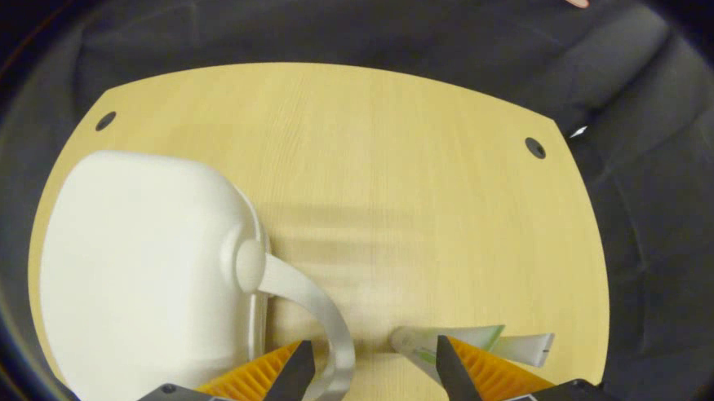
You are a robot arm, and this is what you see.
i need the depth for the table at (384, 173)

Maybe 39.2cm.

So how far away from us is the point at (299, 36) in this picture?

That's 59.7cm.

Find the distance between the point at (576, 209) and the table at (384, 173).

About 44.4cm.

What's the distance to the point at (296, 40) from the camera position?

Depth: 61.0cm.

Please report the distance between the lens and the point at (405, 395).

Estimated at 22.9cm.

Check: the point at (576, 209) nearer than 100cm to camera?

Yep.

